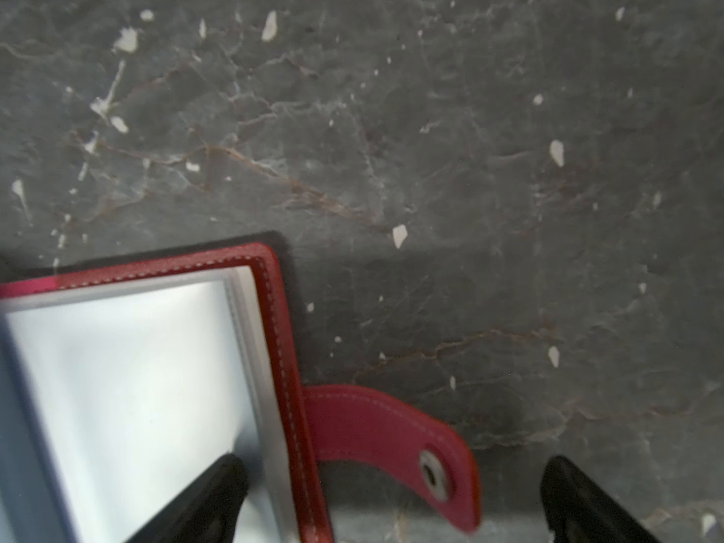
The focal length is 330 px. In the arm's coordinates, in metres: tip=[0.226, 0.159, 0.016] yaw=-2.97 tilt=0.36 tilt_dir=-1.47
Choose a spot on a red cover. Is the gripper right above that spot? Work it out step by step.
Red cover: pixel (365, 427)
Where the gripper would land: (392, 452)
Error right in the picture ≈ -0.008 m
Error up in the picture ≈ 0.007 m
Picture right, in the arm's axes = (cos(yaw), sin(yaw)) = (cos(-2.97), sin(-2.97)) = (-0.985, -0.171)
Picture up, in the arm's axes = (-sin(yaw), cos(yaw)) = (0.171, -0.985)
Move = error right × picture right + error up × picture up = -0.008 × (-0.985, -0.171) + 0.007 × (0.171, -0.985) = (0.009, -0.006) m
New position = tip + move = (0.226, 0.159) + (0.009, -0.006) = (0.235, 0.153) m
Length of the move = √(0.009² + (-0.006)²) = 0.011 m
Lined up (within 0.02 m)? 0.011 < 0.02, so yes
